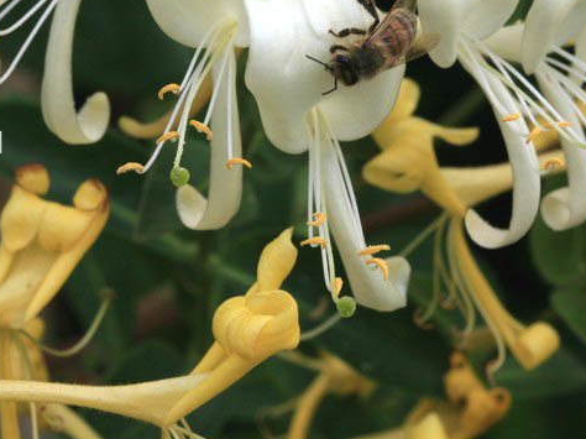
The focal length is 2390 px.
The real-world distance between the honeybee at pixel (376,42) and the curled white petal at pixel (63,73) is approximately 39mm.
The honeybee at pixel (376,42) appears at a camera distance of 247mm.
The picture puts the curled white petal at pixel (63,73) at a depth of 265mm.
